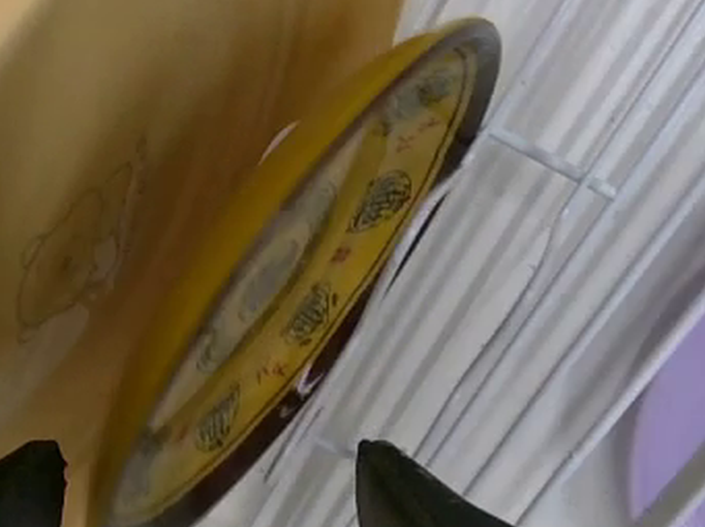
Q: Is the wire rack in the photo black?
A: No, the wire rack is white.
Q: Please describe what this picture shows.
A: A yellow patterned dish with a dark rim stands tilted against a white wire rack, with a tan surface bearing a faint cartoon-like drawing on one side, a purple object on the other, and dark gripper fingers at the lower edge.
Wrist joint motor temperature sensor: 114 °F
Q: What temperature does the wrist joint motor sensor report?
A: The wrist joint motor sensor reports 114 °F.
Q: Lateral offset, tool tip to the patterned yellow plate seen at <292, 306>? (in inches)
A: Roughly 0.8 inches right for the patterned yellow plate seen at <292, 306>.
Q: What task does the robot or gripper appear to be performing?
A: Handling dishes at a rack.
